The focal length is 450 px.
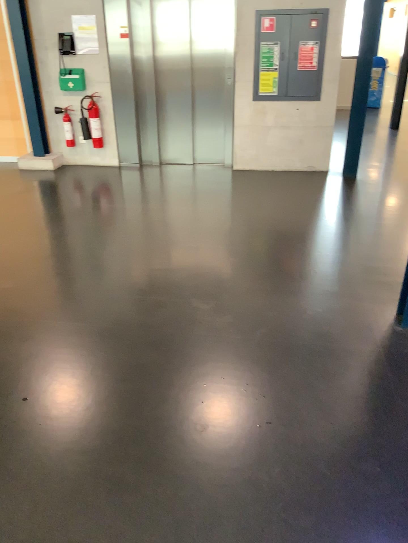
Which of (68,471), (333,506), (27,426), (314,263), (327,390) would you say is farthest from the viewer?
(314,263)

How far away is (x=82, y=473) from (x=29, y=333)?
111 centimetres

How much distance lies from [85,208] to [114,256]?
4.17 ft

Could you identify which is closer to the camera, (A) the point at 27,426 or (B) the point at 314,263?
(A) the point at 27,426

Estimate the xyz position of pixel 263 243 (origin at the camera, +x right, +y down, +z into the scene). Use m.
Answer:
(0.50, -0.18, 3.76)

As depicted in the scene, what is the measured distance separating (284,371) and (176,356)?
22.9 inches

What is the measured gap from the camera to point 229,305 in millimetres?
2916

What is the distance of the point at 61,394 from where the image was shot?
2.19 metres

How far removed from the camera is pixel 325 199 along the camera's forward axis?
15.6 ft

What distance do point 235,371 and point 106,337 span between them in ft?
2.61

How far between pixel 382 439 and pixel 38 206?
3.99 m

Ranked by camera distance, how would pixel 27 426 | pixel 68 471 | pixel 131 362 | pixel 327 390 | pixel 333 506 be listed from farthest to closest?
pixel 131 362
pixel 327 390
pixel 27 426
pixel 68 471
pixel 333 506

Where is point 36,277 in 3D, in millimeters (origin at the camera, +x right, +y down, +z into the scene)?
(-1213, 89, 3291)

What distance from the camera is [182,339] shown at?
2.60 m

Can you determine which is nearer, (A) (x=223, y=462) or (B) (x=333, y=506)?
(B) (x=333, y=506)

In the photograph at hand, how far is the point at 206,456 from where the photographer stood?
1.87m

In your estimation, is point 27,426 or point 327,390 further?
point 327,390

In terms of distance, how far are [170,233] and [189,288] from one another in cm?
101

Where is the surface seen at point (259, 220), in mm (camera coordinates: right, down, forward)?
(526, -422, 4242)

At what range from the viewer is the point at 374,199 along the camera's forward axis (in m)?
4.71

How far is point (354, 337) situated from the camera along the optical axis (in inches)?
101

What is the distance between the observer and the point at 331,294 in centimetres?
301

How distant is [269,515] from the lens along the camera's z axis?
1.63m
